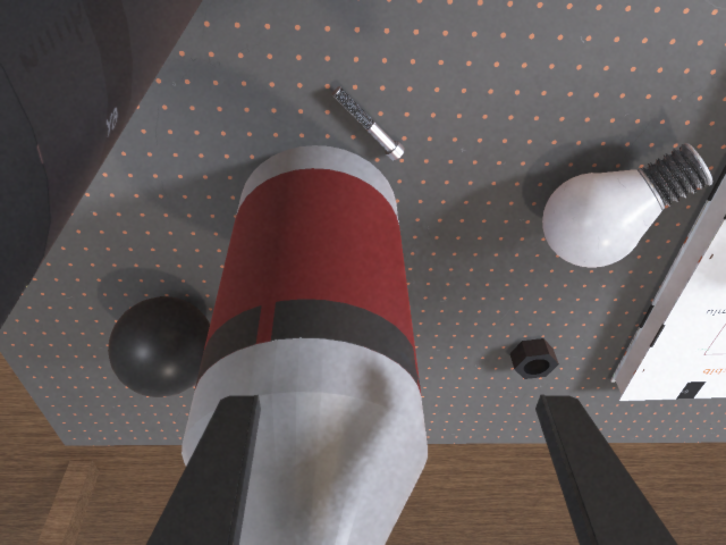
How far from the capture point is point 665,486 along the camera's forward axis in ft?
6.526

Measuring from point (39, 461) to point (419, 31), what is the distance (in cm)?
201.0

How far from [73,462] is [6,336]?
1.742 m

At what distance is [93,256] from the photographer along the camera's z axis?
0.715 feet

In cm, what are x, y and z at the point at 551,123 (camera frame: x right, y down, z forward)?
(6.6, -5.2, 18.3)

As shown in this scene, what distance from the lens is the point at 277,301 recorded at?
132 millimetres

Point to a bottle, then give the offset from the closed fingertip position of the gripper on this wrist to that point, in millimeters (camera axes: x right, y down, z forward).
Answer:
(318, 352), offset (-17, -7, 17)

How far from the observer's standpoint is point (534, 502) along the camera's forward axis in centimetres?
205.3

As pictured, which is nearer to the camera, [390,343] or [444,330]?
[390,343]

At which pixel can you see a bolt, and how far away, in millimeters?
[369,124], 175 millimeters

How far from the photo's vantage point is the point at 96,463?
173.4cm

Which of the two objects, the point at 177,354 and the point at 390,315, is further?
the point at 177,354

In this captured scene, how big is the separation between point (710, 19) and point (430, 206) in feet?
0.345

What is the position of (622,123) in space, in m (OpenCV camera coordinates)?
(0.091, -0.052, 0.183)

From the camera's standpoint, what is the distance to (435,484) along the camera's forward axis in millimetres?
1916

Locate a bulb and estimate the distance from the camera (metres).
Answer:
(617, 207), 0.174 metres

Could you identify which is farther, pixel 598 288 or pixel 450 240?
pixel 598 288

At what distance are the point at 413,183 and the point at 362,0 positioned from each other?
67 mm

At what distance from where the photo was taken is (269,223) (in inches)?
6.20

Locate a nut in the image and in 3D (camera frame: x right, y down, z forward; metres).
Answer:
(533,352), at (0.084, 0.040, 0.259)

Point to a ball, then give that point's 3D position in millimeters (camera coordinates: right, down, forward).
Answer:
[159, 346], at (-80, 29, 206)

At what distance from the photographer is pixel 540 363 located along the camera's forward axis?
0.889 feet
